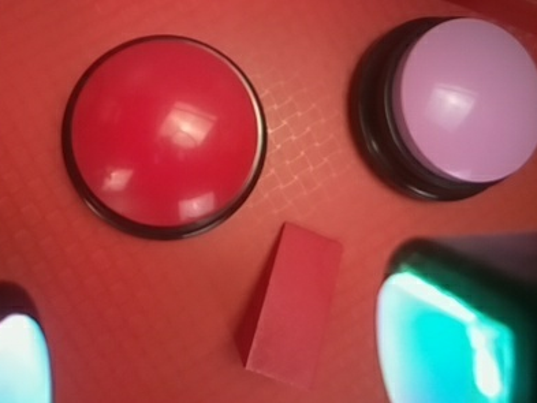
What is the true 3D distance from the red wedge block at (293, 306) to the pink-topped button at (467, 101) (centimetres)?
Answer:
Looks like 11.3 centimetres.
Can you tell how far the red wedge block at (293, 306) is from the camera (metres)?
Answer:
0.188 metres from the camera.
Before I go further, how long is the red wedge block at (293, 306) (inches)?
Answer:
About 2.5 inches.
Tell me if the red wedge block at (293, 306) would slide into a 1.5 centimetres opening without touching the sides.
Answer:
nope
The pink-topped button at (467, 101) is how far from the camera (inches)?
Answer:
About 7.3 inches from the camera.
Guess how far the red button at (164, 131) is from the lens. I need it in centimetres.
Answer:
It's roughly 16.6 centimetres from the lens.
